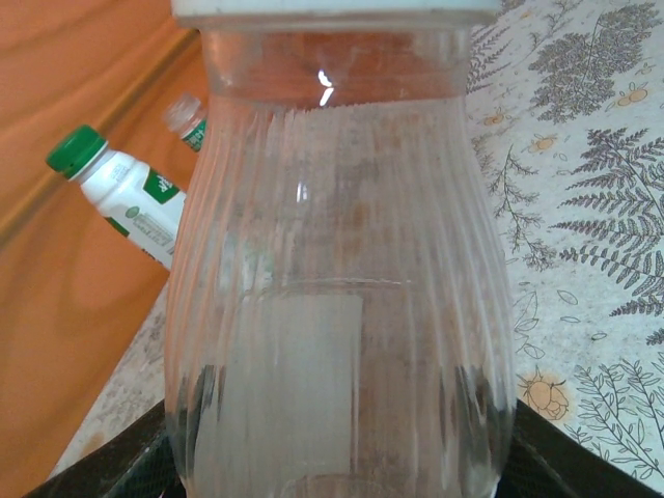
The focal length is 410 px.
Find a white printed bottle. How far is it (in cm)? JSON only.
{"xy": [185, 116], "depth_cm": 38.5}
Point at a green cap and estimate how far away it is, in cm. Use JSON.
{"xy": [73, 155], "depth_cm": 28.0}
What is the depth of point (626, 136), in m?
0.247
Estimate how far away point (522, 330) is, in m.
0.213
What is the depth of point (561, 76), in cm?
31.9
